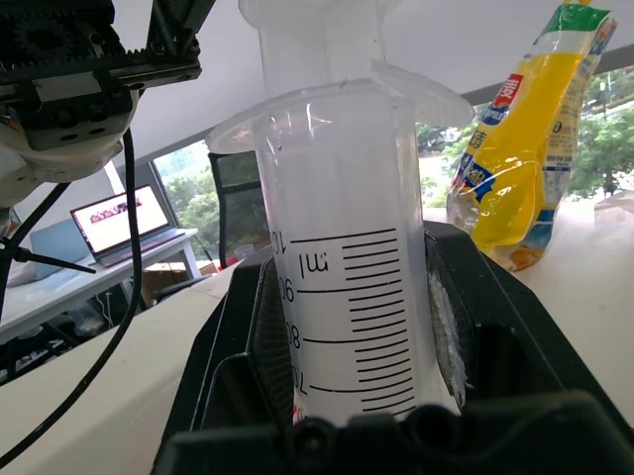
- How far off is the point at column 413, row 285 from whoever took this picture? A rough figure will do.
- 8 centimetres
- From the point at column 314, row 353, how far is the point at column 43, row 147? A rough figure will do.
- 13 centimetres
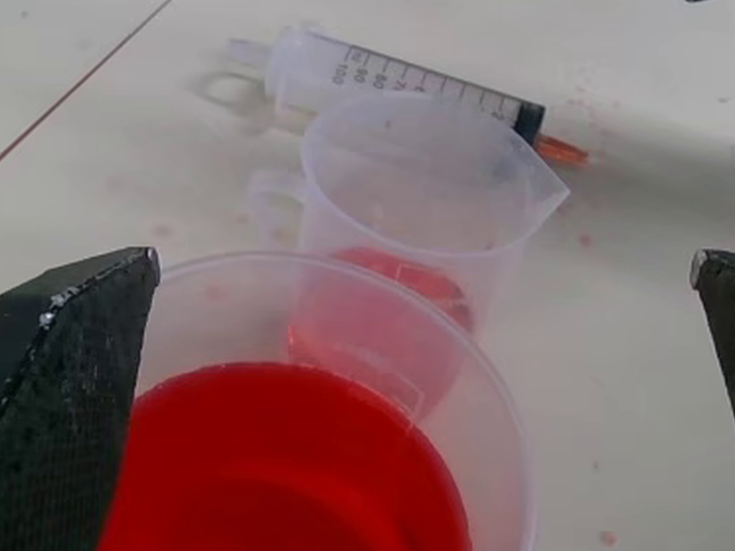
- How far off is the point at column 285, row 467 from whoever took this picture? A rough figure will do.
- 21 centimetres
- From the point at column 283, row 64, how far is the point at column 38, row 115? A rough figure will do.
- 12 centimetres
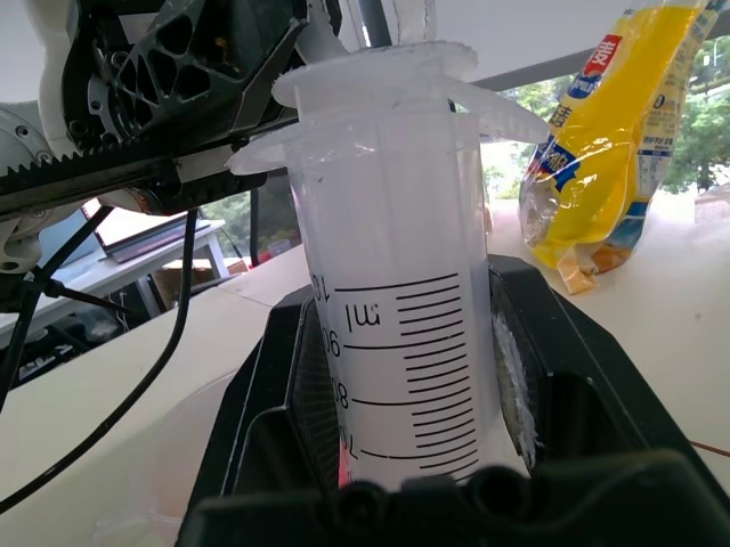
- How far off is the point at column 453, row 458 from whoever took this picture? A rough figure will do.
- 8 centimetres
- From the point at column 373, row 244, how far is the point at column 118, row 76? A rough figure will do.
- 7 centimetres
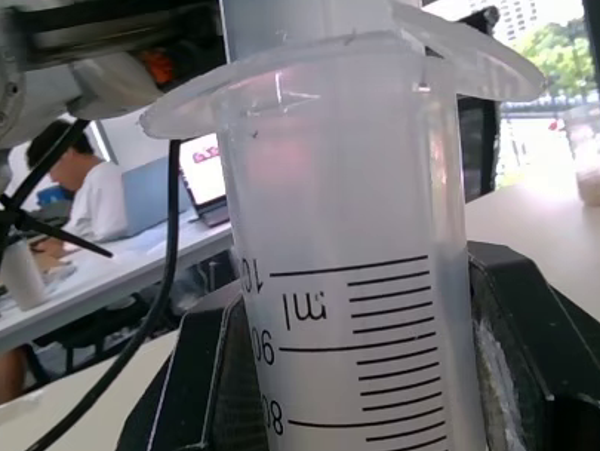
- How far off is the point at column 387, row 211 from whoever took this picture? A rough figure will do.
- 7 centimetres
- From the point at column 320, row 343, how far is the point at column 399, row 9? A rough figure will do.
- 4 centimetres
